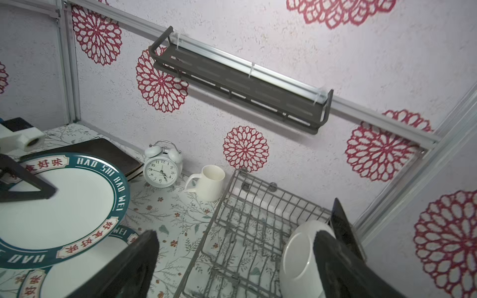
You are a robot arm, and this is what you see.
* **the plate at (52, 229) range from camera:** 26 cm
* **the plate at (52, 229) left-right relation to gripper:** Left
